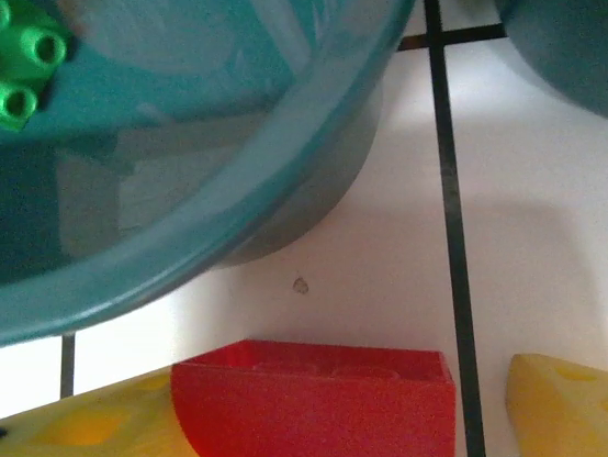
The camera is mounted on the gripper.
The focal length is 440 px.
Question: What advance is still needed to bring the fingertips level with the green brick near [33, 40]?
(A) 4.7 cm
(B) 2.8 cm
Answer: A

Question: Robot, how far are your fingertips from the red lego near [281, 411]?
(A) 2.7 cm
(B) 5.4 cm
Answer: A

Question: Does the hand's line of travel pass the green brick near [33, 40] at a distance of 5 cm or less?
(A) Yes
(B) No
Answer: B

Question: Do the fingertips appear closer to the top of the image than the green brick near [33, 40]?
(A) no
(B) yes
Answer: A

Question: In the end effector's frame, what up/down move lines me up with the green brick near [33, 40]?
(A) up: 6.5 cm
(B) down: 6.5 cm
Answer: A

